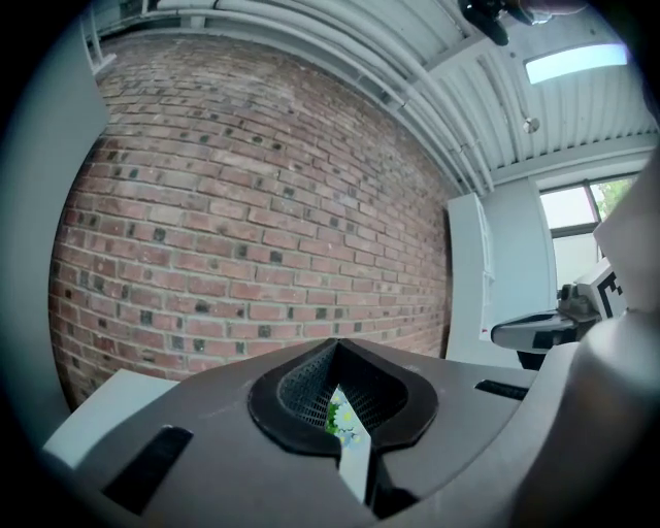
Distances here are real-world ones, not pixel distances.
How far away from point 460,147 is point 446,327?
67.96 inches

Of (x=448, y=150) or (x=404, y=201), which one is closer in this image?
(x=404, y=201)

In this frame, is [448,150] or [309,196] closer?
[309,196]

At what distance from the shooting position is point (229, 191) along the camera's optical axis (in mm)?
408

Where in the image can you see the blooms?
(340, 420)

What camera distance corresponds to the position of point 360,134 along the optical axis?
0.735m

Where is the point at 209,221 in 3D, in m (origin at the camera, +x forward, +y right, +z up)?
(0.377, -0.360, 0.125)

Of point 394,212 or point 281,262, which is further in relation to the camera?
point 394,212

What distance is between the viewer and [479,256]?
0.923 metres

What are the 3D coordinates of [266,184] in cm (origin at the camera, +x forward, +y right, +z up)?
(47.1, -22.6, 27.1)

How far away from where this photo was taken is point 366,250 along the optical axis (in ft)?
2.232

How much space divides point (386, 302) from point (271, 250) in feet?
1.865

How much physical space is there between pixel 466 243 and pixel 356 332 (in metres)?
1.129

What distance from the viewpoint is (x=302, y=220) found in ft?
1.754

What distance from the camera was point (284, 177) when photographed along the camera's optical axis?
0.503 m

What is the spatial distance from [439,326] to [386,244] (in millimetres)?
873

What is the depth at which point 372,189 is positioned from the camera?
2.413 feet

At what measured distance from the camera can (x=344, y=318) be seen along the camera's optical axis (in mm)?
595
